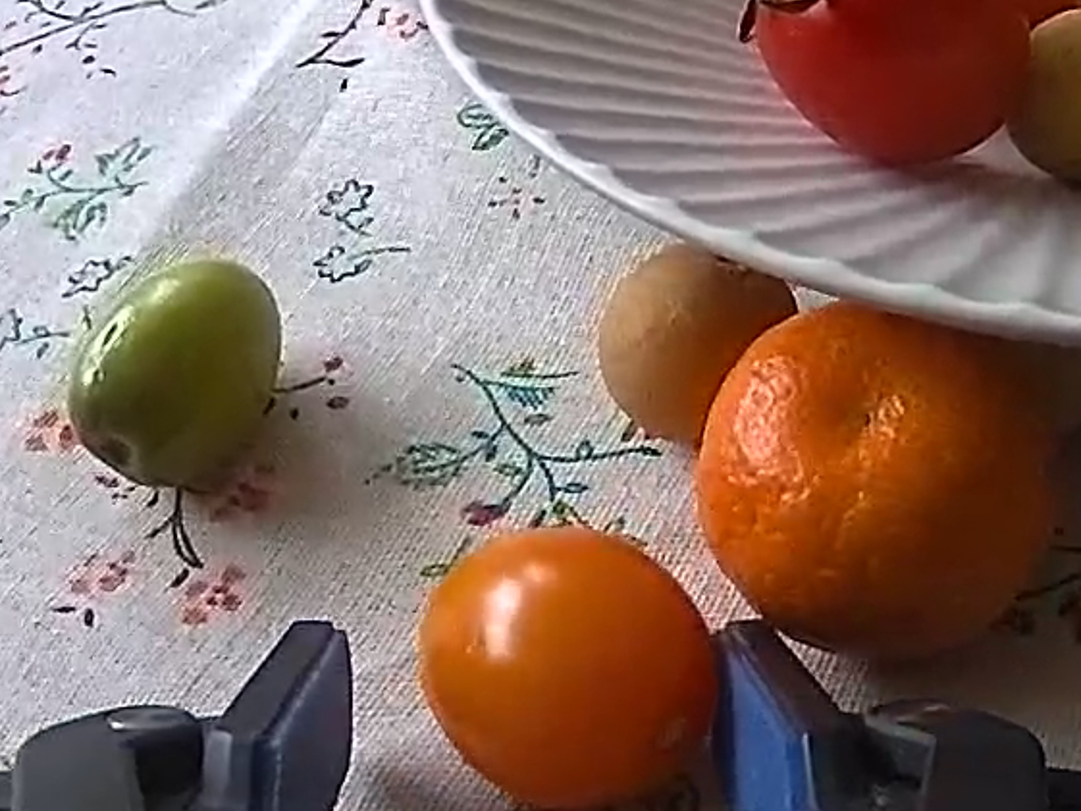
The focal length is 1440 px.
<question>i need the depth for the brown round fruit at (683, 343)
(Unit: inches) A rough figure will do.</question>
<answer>7 inches</answer>
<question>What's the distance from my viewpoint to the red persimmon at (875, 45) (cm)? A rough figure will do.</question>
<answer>17 centimeters</answer>
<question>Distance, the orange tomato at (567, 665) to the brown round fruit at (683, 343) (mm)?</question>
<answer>57 millimeters</answer>
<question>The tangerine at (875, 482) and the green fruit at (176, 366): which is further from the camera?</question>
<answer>the green fruit</answer>
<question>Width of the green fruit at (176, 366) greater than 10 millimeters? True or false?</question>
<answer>true</answer>
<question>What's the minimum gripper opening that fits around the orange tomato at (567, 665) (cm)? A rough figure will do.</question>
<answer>3 centimeters</answer>
